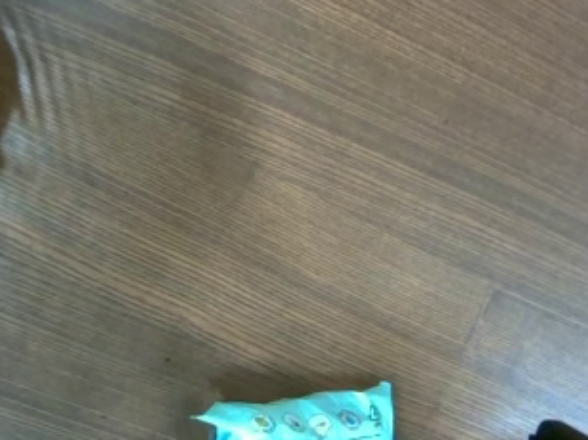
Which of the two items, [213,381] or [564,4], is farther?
[564,4]

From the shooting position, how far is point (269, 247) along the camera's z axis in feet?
1.141

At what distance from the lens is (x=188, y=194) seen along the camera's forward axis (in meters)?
0.335

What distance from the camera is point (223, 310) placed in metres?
0.341

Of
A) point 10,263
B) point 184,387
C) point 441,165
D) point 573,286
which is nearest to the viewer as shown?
point 10,263

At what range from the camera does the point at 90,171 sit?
32.0 cm

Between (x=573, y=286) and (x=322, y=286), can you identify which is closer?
(x=322, y=286)

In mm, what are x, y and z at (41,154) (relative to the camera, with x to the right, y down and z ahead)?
(-132, -35, 313)

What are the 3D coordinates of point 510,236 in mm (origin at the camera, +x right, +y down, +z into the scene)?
(128, 10, 389)

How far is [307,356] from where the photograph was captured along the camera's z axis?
0.355 m

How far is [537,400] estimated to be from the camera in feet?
1.298

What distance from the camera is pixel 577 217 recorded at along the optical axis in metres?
0.401

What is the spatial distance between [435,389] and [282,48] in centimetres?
21.7

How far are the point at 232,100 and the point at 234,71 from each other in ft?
0.052

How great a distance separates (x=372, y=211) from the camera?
364 millimetres

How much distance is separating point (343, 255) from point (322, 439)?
3.99 inches

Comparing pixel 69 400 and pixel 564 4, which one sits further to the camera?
pixel 564 4

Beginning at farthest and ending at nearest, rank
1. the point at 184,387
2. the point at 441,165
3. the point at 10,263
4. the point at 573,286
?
the point at 573,286, the point at 441,165, the point at 184,387, the point at 10,263

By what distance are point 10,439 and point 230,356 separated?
12.5 centimetres

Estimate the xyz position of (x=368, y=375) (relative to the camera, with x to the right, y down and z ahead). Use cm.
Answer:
(4.2, 9.0, 36.5)

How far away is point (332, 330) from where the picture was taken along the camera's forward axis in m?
0.358

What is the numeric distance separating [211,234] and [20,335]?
11.5 cm

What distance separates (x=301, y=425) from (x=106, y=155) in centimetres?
17.5
